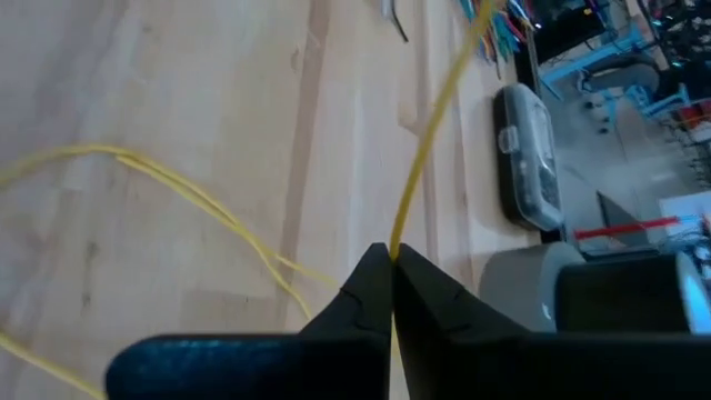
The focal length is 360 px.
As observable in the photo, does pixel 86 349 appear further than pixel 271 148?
No

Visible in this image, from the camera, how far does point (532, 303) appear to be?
0.827ft

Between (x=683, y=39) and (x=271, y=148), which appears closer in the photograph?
(x=271, y=148)

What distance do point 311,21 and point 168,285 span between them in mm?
186

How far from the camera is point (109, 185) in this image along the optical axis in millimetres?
143

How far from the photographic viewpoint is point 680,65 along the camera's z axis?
2.518 meters

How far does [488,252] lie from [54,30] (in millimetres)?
312

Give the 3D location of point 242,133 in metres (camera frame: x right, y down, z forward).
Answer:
(-0.058, -0.033, 0.187)

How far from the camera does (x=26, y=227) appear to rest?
0.405ft

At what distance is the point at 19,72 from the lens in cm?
13.3

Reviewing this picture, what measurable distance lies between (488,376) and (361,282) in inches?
1.40

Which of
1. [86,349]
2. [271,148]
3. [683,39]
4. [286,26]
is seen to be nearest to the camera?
[86,349]

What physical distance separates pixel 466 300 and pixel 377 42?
25.7cm

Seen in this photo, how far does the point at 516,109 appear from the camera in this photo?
0.367 m

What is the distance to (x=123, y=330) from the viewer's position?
13.3 cm

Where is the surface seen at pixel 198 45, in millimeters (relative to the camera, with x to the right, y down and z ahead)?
(-79, -77, 183)

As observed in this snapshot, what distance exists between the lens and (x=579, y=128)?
10.225ft
